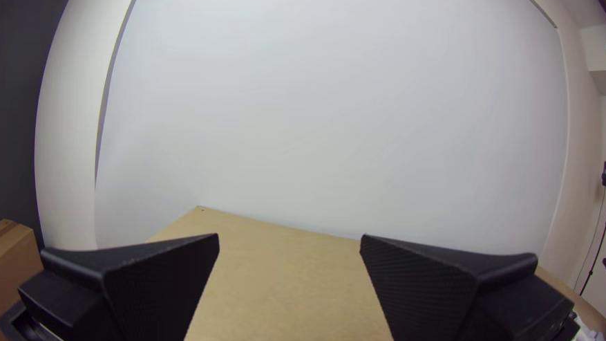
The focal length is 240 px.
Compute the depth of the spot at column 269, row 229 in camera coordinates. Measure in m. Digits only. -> 0.524
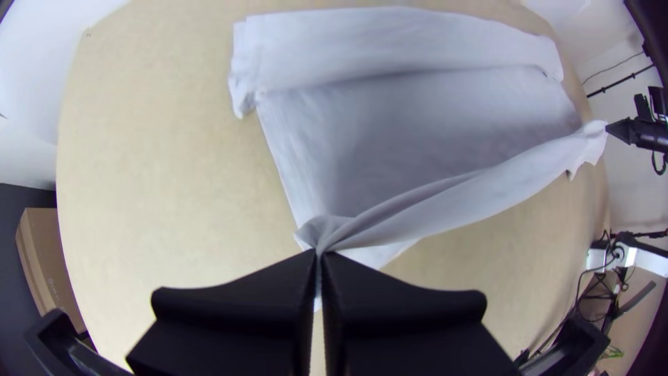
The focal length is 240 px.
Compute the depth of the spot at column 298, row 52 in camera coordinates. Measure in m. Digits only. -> 0.215
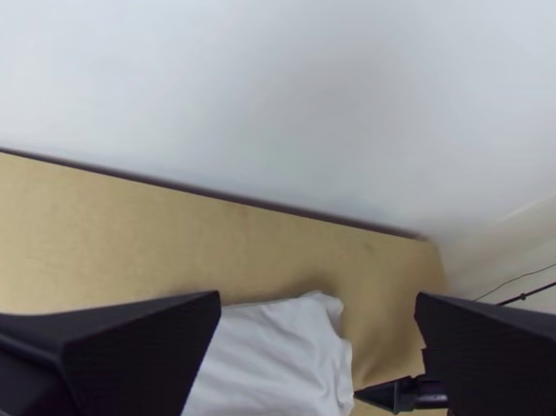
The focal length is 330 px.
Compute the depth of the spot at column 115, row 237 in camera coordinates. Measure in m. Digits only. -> 0.412
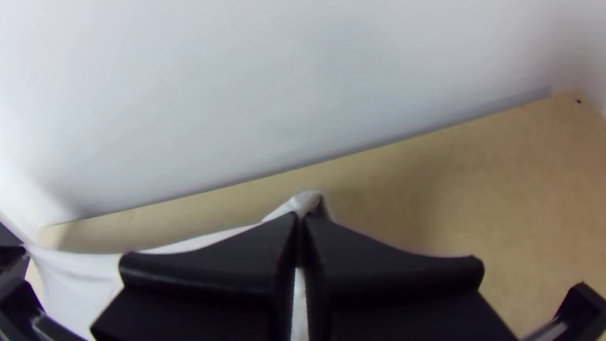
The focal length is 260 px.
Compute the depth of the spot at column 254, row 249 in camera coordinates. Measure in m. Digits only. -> 0.060
